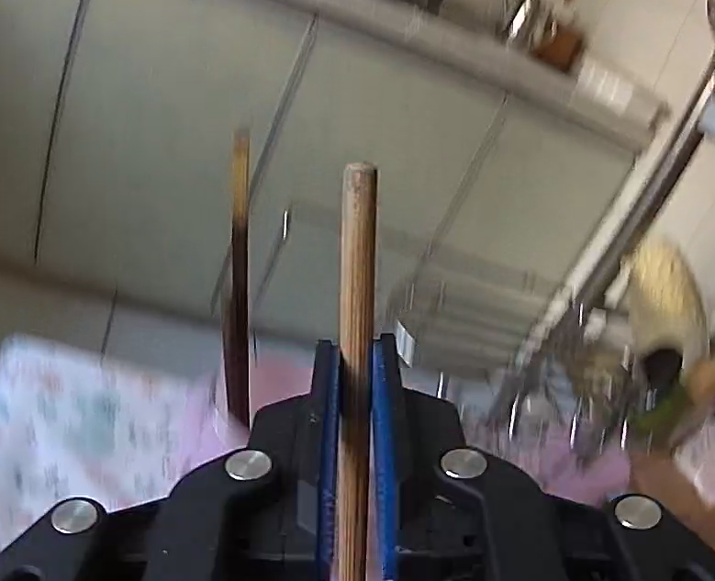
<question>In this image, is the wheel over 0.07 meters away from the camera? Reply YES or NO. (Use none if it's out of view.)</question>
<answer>none</answer>
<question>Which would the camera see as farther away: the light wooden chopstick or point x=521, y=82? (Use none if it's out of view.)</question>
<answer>I think point x=521, y=82.</answer>
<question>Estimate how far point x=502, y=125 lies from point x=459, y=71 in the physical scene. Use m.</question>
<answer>Close to 0.147 meters.</answer>
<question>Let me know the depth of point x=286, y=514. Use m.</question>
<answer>Its depth is about 0.078 meters.</answer>
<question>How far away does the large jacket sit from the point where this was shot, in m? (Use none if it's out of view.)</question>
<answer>none</answer>
